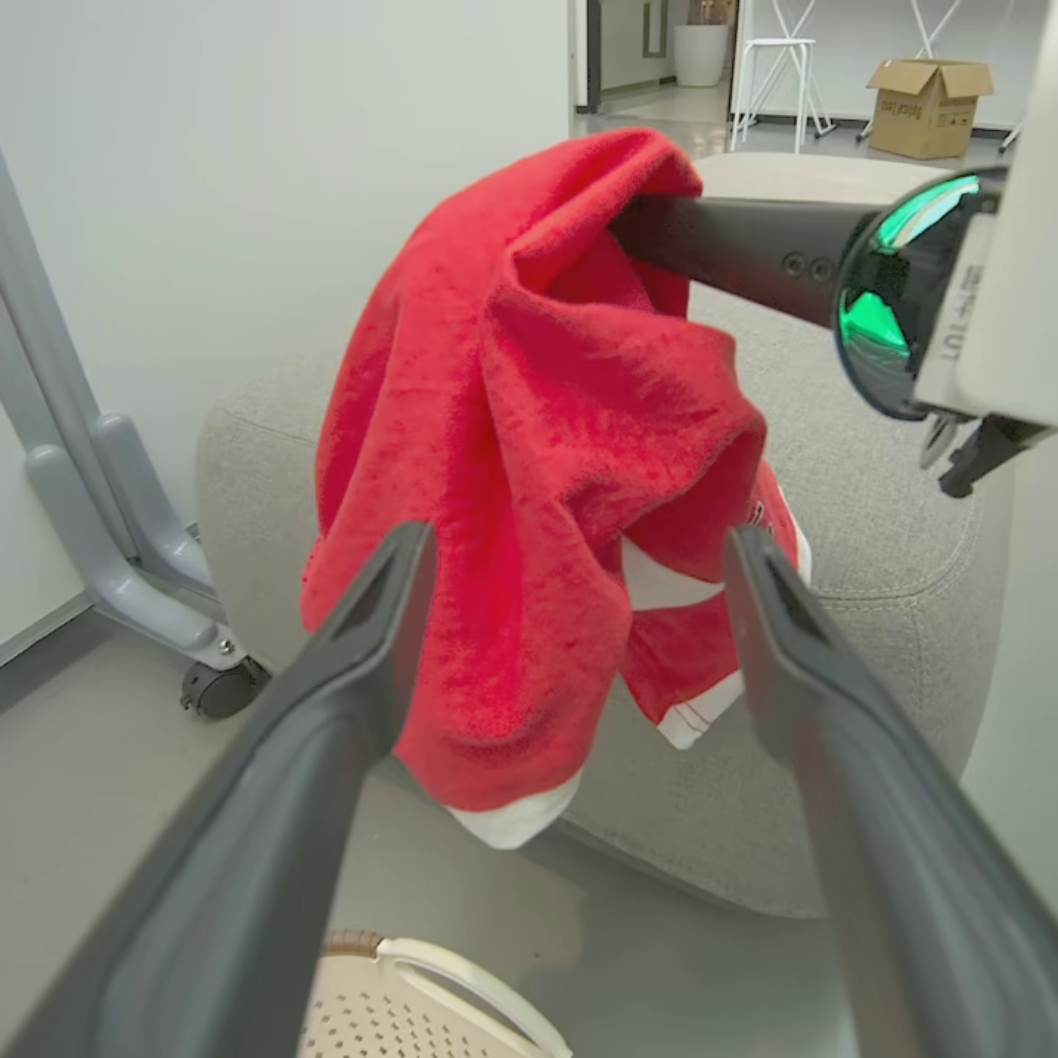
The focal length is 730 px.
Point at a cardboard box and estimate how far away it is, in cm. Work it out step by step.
Pixel: (924, 102)
Endpoints: (875, 107), (976, 110)
Apparent size = √((976 − 875)² + (110 − 107)²) = 101 px
True size ≈ 39.9 cm
Depth = focal length × true size ÷ apparent size = 730 × 39.9 ÷ 101 = 288.4 cm
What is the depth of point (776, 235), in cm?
15.6
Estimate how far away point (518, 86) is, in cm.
114.4
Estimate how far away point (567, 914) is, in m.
0.539
